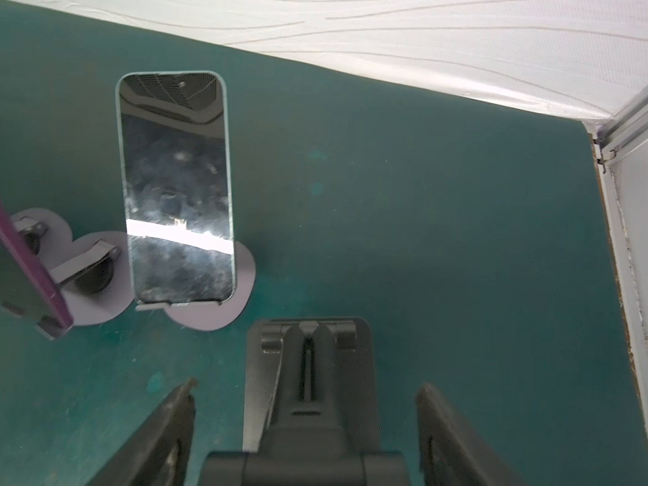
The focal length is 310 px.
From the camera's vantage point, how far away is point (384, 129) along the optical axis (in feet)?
1.201

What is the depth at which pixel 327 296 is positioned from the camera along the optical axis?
286 millimetres

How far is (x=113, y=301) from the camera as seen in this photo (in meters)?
0.267

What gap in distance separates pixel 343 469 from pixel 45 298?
0.220 meters

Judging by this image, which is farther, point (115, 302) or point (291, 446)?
point (115, 302)

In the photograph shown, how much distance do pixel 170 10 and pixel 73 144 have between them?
0.216m

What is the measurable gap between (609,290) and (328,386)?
0.330m

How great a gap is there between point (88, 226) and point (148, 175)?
15.2 cm

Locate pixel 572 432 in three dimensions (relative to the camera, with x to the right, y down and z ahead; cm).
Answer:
(19.1, 13.7, 26.0)

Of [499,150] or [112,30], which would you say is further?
[112,30]

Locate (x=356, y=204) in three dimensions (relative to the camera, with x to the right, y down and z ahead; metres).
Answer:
(0.034, -0.039, 0.325)

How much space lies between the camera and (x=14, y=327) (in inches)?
10.02

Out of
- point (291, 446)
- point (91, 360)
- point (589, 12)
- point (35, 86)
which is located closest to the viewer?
point (291, 446)

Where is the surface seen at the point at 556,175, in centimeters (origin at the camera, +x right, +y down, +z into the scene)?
(25.4, -7.1, 35.5)

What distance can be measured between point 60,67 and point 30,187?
0.584 feet

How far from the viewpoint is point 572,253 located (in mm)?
320

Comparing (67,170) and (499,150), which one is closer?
(67,170)

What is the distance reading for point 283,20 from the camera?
376 mm

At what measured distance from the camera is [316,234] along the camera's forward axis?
30.8 cm

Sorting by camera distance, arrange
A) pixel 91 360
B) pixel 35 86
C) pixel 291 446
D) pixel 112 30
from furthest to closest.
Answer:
1. pixel 112 30
2. pixel 35 86
3. pixel 91 360
4. pixel 291 446

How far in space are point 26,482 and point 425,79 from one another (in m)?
0.532

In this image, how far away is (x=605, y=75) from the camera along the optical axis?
0.358m

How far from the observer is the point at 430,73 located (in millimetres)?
398
